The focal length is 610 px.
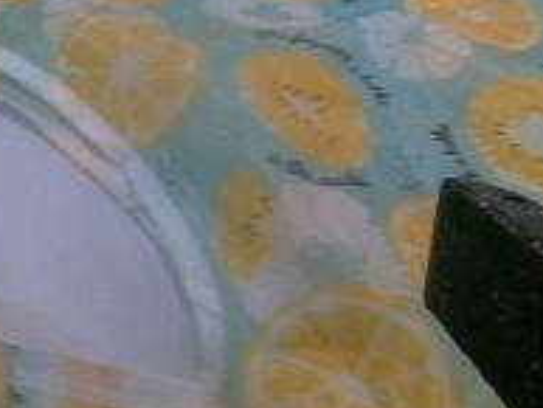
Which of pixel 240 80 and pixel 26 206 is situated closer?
pixel 26 206

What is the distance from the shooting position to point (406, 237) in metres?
0.180

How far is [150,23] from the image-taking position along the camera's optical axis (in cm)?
19.5

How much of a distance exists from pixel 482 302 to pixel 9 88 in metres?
0.157

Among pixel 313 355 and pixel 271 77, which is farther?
pixel 271 77

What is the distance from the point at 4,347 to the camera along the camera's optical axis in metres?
0.138

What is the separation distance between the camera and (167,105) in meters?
0.182

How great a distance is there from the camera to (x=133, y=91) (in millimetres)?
183

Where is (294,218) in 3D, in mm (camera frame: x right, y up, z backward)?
(5, -4, -176)

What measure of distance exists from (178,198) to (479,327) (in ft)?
0.335

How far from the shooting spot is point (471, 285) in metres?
0.097

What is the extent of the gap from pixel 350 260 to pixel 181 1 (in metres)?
0.118

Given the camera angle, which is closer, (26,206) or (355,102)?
(26,206)

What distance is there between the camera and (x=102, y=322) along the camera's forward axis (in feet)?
0.513

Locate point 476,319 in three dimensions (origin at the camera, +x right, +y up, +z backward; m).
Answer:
(0.029, -0.016, -0.096)

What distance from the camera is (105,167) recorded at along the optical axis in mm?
182

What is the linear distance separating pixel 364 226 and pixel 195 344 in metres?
0.057

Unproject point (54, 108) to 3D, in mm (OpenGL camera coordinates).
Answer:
(-69, 30, -185)

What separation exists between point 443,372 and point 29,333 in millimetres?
102

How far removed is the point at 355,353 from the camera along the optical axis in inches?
6.27

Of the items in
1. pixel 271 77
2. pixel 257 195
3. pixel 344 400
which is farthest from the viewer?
pixel 271 77

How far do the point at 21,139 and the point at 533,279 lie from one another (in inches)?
5.96

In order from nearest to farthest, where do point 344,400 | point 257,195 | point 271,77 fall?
1. point 344,400
2. point 257,195
3. point 271,77
